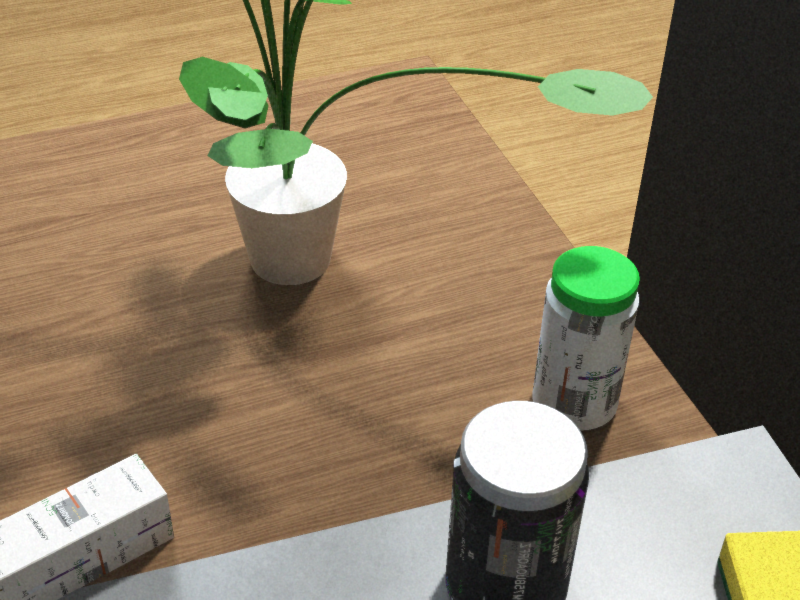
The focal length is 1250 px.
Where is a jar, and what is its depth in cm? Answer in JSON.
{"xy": [586, 334], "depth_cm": 79.9}
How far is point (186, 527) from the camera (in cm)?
80.1
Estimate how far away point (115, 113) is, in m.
2.278
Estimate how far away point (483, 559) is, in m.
0.700
